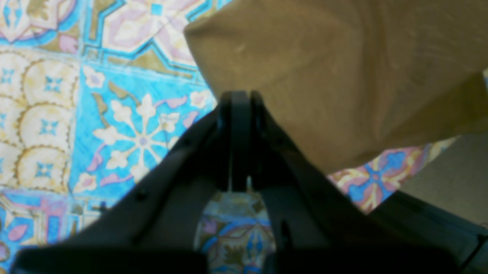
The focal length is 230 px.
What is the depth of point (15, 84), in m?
0.149
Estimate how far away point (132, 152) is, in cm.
16.1
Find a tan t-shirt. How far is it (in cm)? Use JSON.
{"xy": [349, 60], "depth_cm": 16.8}
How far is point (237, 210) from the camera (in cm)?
17.3
